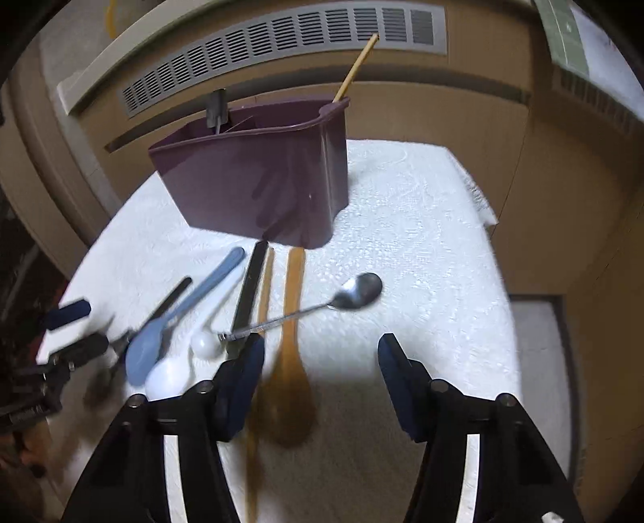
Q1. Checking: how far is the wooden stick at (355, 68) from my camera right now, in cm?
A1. Roughly 13.8 cm from the viewpoint.

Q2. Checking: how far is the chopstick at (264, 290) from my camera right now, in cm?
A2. Roughly 18.2 cm from the viewpoint.

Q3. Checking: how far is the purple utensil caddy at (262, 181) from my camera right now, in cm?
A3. Roughly 16.1 cm from the viewpoint.

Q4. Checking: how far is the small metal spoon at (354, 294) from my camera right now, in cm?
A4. Roughly 15.7 cm from the viewpoint.

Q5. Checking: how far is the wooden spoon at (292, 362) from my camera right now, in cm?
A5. Roughly 14.3 cm from the viewpoint.

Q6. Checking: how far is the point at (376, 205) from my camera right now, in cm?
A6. Roughly 22.9 cm from the viewpoint.

